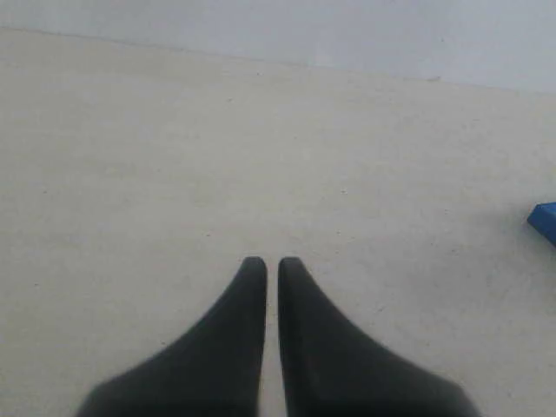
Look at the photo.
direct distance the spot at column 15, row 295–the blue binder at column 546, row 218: 461 millimetres.
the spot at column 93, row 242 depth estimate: 327 millimetres.
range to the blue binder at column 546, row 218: 425 millimetres.
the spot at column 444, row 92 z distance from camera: 671 millimetres.
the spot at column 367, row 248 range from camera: 369 millimetres.
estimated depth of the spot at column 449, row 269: 365 millimetres.
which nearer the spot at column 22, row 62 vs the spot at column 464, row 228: The spot at column 464, row 228.
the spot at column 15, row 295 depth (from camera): 282 millimetres.
